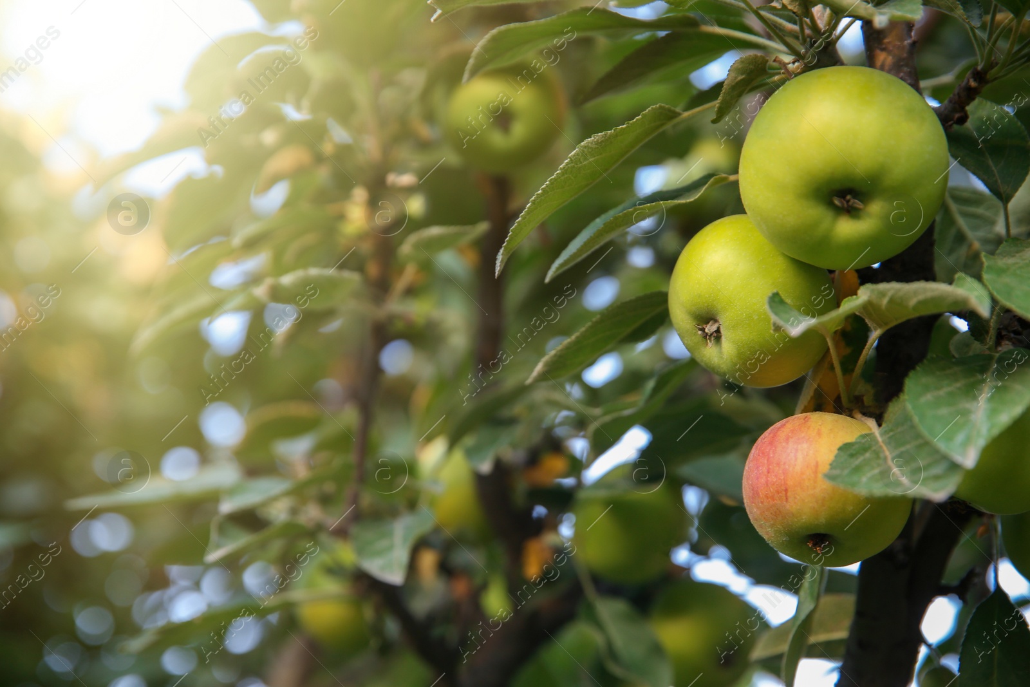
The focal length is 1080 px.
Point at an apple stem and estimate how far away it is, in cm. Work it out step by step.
Pixel: (837, 367)
Endpoints: (824, 326), (850, 409)
Span in pixels = sqrt((850 - 824)**2 + (409 - 326)**2) = 87 px
Physical span ~ 3.2 cm
Distance = focal length * physical span / span in pixels = 1080 * 3.2 / 87 = 39.7 cm
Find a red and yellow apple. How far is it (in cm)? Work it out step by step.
Pixel: (814, 498)
Endpoints: (762, 436), (870, 555)
Span in pixels = sqrt((870 - 762)**2 + (555 - 436)**2) = 161 px
Physical span ~ 5.5 cm
Distance = focal length * physical span / span in pixels = 1080 * 5.5 / 161 = 36.9 cm
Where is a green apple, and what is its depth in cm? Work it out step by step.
Pixel: (844, 168)
Endpoints: (748, 211), (940, 123)
Span in pixels = sqrt((940 - 748)**2 + (211 - 123)**2) = 211 px
Physical span ~ 7.2 cm
Distance = focal length * physical span / span in pixels = 1080 * 7.2 / 211 = 36.9 cm
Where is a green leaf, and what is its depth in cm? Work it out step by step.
Pixel: (561, 34)
Endpoints: (473, 51), (693, 17)
Span in pixels = sqrt((693 - 473)**2 + (51 - 17)**2) = 223 px
Physical span ~ 9.6 cm
Distance = focal length * physical span / span in pixels = 1080 * 9.6 / 223 = 46.5 cm
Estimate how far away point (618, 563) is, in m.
0.692
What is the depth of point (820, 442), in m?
0.368
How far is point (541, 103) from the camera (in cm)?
65.1
